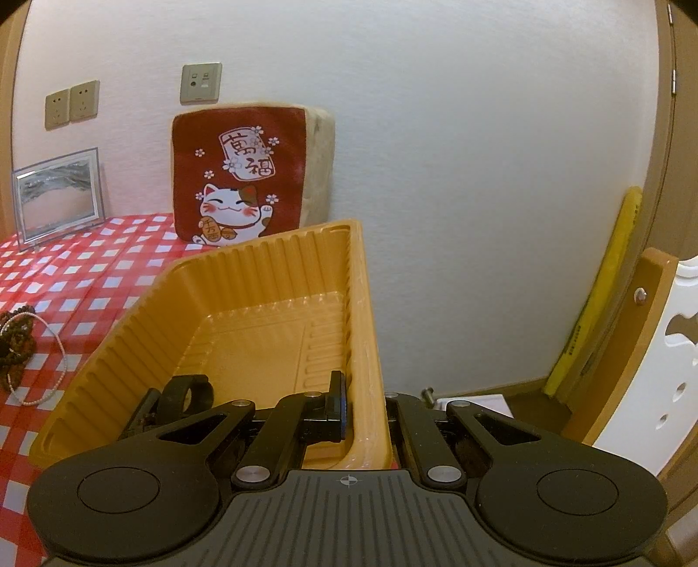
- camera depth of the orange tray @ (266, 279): 13 in
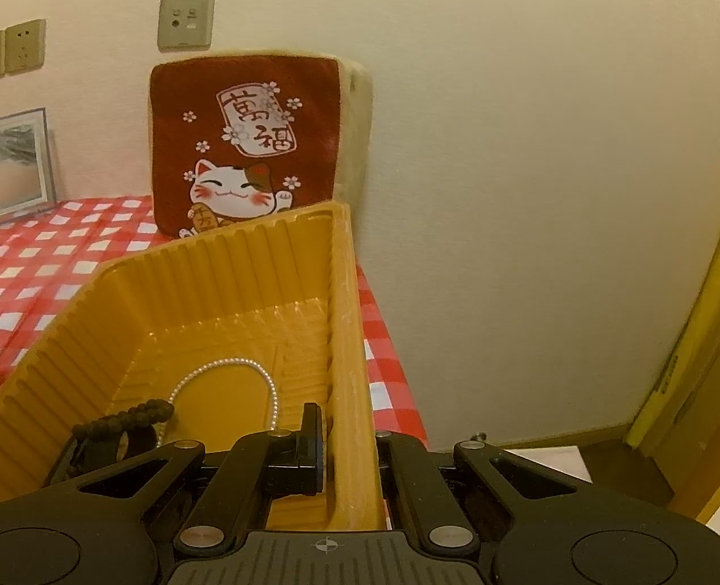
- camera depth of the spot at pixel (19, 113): 18 in
